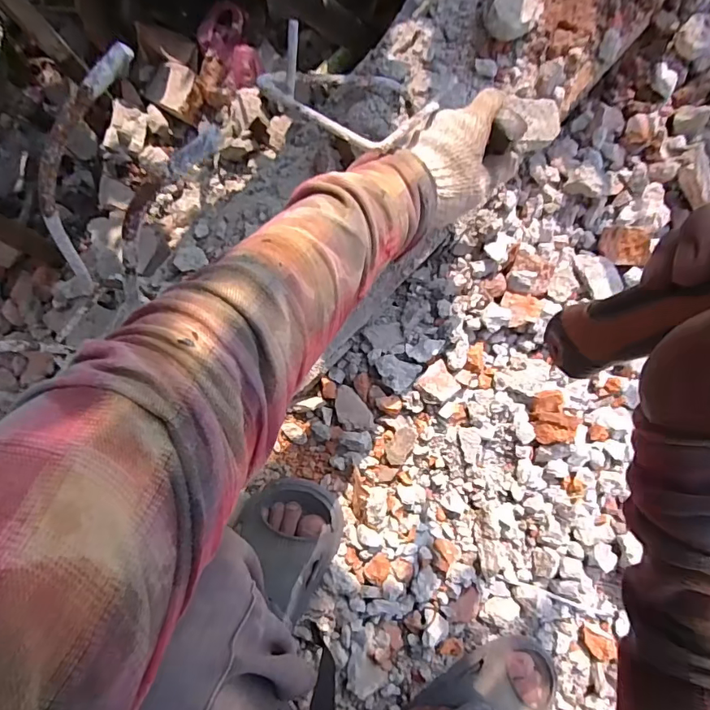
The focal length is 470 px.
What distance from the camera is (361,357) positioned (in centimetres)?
54.4

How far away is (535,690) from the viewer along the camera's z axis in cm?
50.6

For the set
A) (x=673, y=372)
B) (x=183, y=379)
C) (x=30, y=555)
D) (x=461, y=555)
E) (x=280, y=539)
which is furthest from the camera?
(x=461, y=555)

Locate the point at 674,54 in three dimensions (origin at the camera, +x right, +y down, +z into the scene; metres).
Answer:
(0.373, -0.347, 0.586)

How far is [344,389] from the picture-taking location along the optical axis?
538mm

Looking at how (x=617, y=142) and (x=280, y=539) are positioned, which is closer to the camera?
(x=280, y=539)

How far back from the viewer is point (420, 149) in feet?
1.21

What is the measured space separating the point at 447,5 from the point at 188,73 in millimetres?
713

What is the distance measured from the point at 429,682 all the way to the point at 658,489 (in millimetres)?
492

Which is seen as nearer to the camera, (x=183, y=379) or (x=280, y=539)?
(x=183, y=379)

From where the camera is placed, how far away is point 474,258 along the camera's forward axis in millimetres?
546

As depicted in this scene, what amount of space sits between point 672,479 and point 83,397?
0.697 ft

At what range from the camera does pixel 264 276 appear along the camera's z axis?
22.4 centimetres

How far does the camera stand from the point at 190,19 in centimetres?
105.7

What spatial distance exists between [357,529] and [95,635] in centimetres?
41.1

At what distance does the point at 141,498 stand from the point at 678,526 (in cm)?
19.0

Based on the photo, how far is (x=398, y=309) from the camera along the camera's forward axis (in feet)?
1.83

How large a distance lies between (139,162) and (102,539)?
3.655ft

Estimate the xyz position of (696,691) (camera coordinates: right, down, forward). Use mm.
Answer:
(138, 137, 178)

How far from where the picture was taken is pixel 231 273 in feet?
0.72

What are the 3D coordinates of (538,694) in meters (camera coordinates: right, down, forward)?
(0.211, 0.391, 0.506)

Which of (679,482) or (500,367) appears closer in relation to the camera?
(679,482)

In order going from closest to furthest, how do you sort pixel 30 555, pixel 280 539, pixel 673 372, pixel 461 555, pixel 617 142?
pixel 30 555, pixel 673 372, pixel 280 539, pixel 461 555, pixel 617 142
